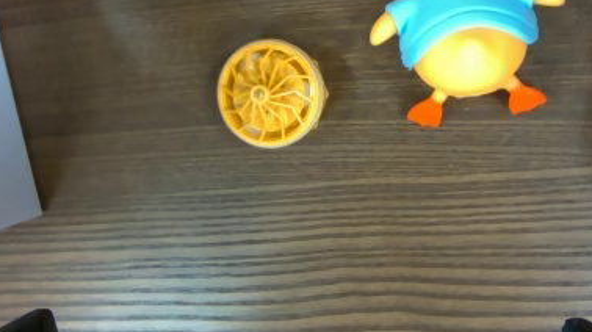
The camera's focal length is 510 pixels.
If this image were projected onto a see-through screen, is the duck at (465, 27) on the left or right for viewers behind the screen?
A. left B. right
A.

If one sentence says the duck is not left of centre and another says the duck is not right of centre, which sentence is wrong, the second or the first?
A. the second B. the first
A.

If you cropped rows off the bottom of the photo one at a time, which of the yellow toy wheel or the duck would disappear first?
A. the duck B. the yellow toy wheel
B.

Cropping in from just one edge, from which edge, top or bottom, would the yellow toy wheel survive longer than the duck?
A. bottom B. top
B.

